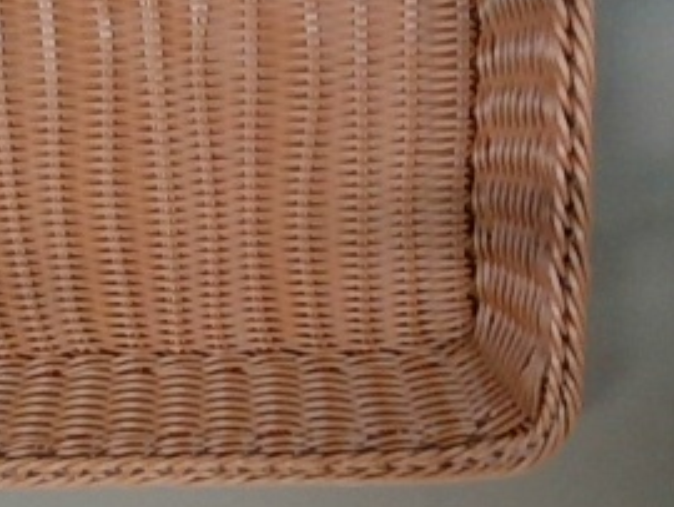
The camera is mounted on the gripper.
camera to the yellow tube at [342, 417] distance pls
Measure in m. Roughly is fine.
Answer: yellow tube not found
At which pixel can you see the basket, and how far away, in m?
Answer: [542, 171], 0.38 meters
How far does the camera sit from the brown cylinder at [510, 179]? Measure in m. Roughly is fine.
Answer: no brown cylinder in view
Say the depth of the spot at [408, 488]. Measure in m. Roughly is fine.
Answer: 0.48
